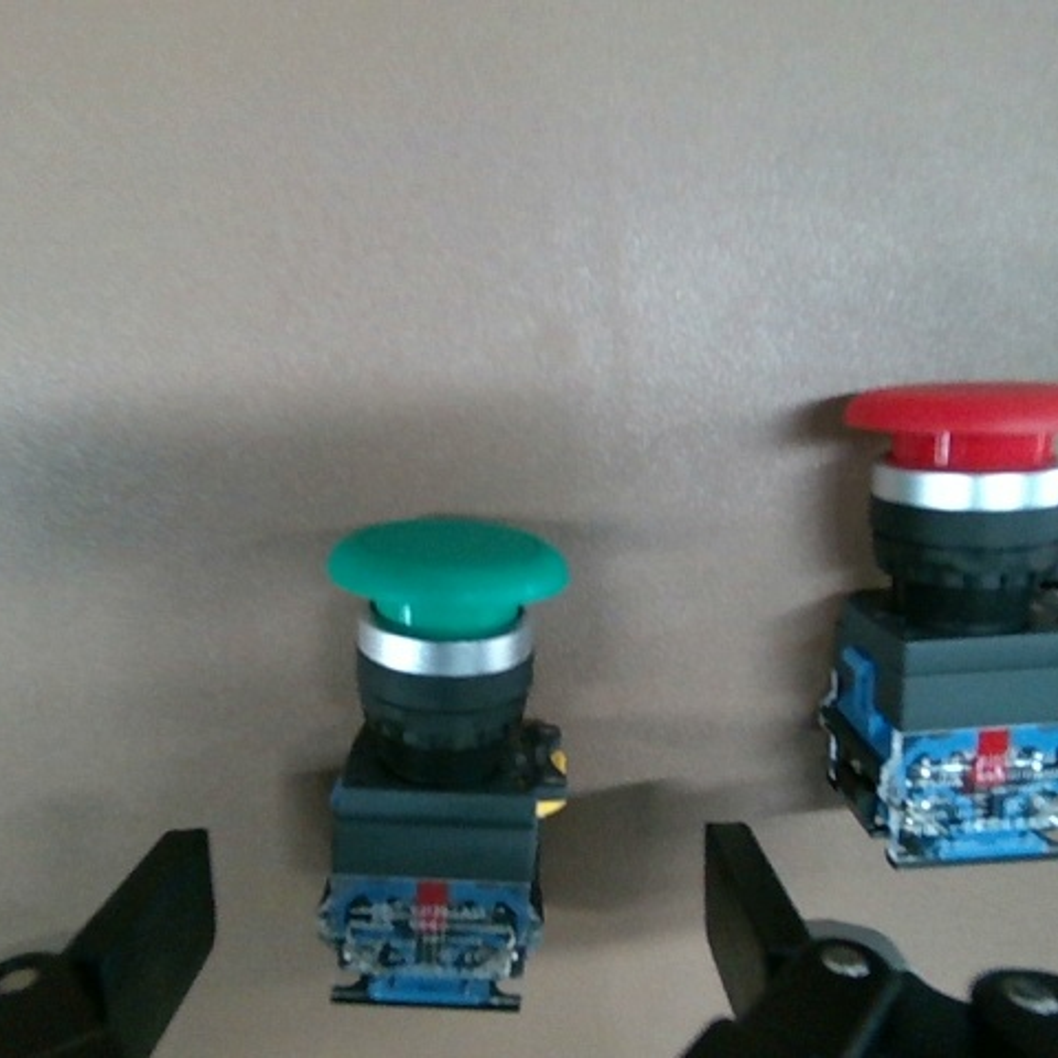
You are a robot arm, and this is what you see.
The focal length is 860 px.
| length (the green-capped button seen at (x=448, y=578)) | 1.5 inches. |
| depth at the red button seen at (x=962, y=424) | 5.0 inches. |
